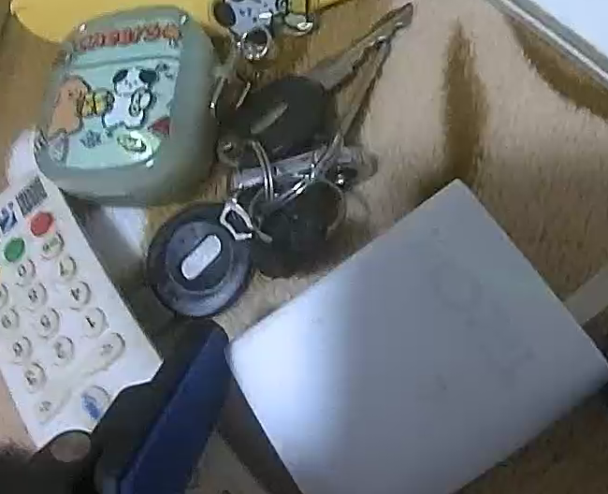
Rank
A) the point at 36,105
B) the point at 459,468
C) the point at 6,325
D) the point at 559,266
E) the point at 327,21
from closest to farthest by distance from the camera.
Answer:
the point at 459,468, the point at 559,266, the point at 6,325, the point at 327,21, the point at 36,105

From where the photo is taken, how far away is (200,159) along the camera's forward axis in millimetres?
152

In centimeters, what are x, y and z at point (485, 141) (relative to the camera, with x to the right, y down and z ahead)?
(4.5, -2.6, 13.7)

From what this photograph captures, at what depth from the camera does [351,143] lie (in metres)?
0.149

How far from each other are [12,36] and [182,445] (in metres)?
0.190

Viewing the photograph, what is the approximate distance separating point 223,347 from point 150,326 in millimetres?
44

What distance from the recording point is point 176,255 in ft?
0.506

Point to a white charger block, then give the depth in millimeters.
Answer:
[418,379], 103 millimeters

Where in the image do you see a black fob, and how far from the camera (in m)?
(200,268), 0.151 m

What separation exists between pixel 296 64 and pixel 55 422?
0.118 meters

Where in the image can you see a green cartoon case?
(123, 117)

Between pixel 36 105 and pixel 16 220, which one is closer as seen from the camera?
pixel 16 220

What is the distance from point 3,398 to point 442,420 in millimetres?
137

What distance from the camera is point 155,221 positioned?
0.531 ft

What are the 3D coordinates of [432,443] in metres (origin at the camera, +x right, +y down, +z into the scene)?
(0.022, 0.036, 0.099)

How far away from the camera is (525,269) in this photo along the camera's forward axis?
10.1 centimetres

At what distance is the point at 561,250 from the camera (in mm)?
124

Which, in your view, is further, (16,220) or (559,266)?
(16,220)

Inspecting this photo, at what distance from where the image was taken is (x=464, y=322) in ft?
0.337

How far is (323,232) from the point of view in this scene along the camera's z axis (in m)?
0.132
